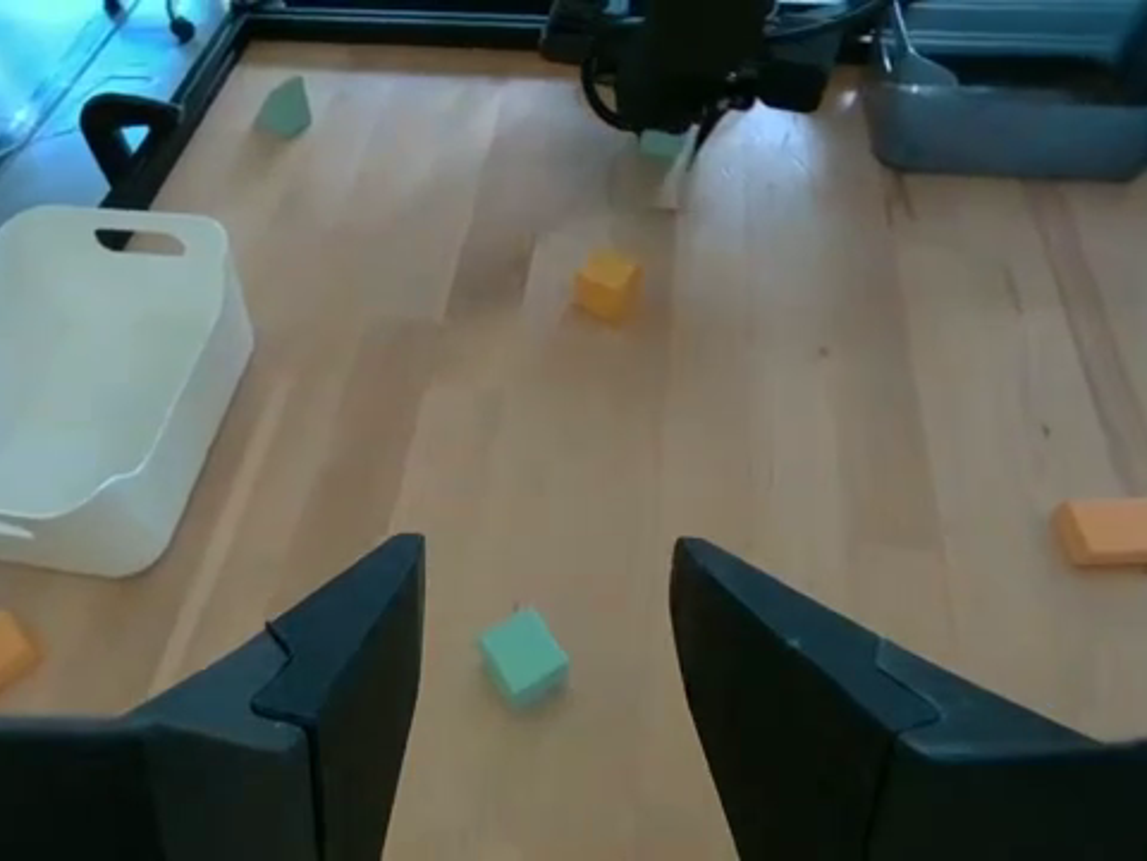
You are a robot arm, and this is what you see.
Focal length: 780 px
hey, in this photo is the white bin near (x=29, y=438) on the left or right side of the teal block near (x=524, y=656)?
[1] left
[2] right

[1]

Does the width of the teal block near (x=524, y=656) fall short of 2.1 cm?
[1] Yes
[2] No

[2]

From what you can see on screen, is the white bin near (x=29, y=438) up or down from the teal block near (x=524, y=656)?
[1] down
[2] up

[2]

